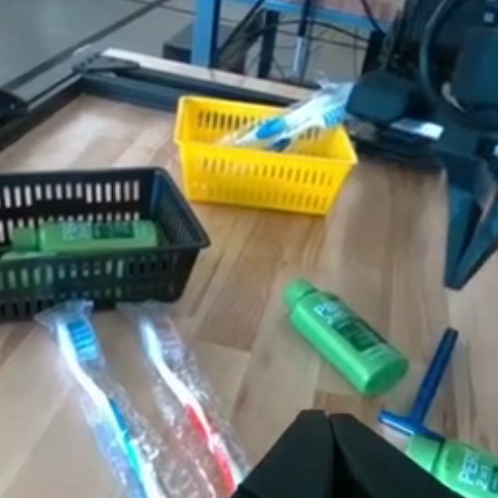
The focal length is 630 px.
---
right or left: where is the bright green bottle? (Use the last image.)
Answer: Right
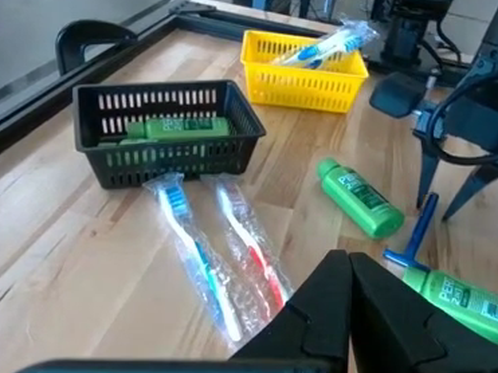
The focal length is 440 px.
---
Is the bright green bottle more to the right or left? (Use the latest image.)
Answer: Right
